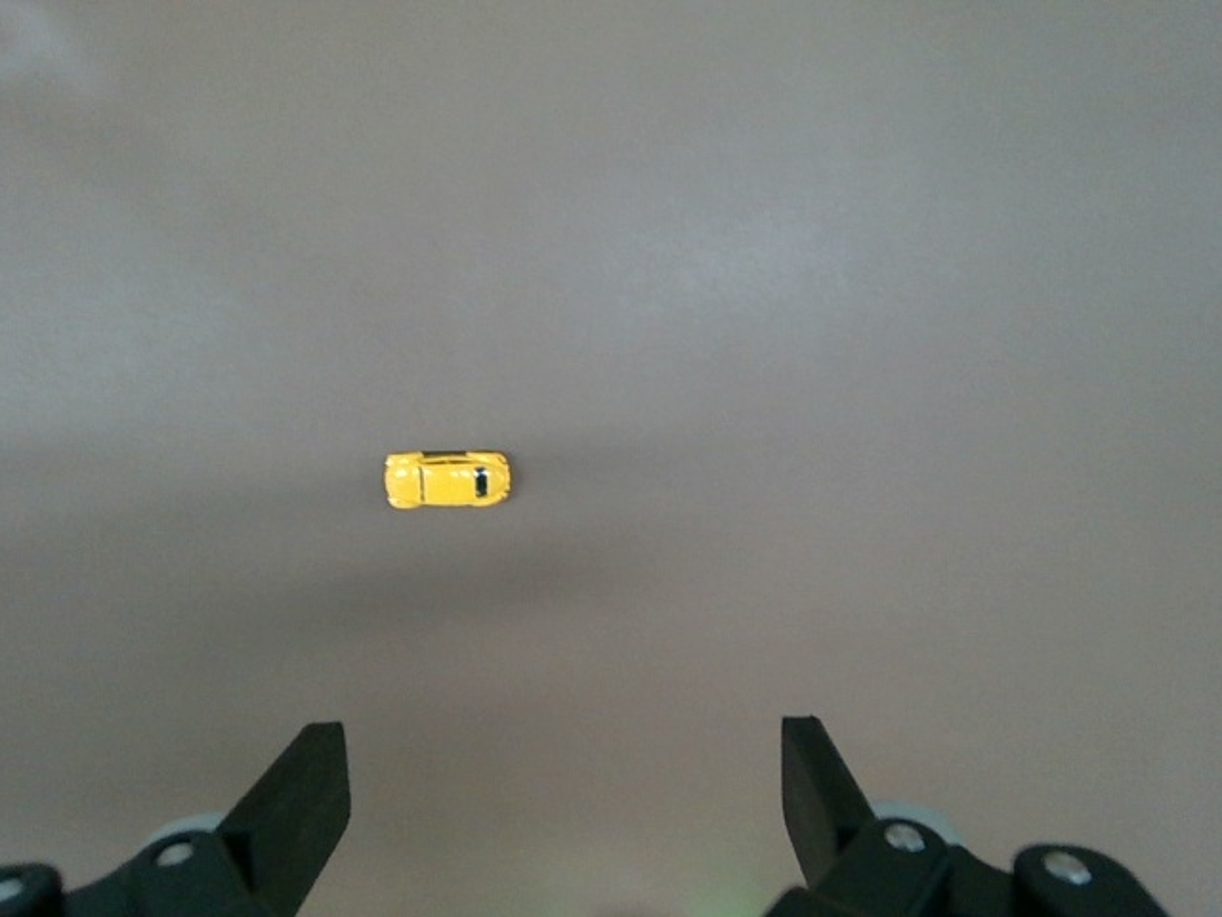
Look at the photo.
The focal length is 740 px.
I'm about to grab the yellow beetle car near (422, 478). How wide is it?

~43 millimetres

